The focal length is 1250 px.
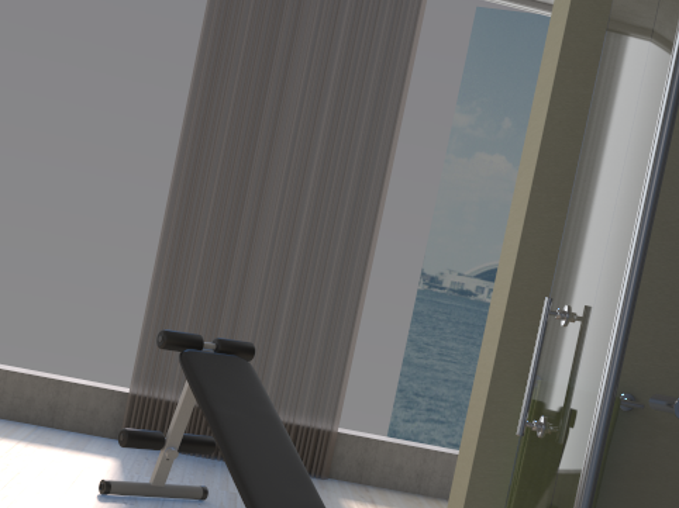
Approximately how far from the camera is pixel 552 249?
3.09 m

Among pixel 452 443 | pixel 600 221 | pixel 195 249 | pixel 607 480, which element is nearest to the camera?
pixel 607 480

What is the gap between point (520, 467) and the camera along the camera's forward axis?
8.85ft

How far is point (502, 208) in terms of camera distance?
37191 mm

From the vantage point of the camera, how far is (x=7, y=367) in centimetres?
677

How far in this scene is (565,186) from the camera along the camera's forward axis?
3088mm

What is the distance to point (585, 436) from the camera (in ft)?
7.47

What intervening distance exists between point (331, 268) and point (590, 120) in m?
4.10

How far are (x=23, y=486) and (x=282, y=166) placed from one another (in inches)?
92.0

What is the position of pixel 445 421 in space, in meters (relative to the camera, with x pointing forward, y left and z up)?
(37.27, -3.20, -5.04)

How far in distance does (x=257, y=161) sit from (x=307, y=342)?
1.00 m

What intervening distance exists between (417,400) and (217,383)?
33.0m

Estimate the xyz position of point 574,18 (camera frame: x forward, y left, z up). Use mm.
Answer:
(3088, -578, 578)

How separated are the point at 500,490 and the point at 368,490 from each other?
12.0 ft

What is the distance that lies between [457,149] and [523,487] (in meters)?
35.7

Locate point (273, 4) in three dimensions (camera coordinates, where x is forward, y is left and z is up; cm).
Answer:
(671, 34, 130)

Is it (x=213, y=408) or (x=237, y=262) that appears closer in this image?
(x=213, y=408)

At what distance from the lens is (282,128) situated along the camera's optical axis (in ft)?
22.1

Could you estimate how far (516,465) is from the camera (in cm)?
274

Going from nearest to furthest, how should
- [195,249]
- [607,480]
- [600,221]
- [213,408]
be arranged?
[607,480], [600,221], [213,408], [195,249]

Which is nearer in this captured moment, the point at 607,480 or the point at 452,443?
the point at 607,480

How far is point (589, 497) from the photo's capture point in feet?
7.31

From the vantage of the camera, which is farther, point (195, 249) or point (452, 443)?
point (452, 443)
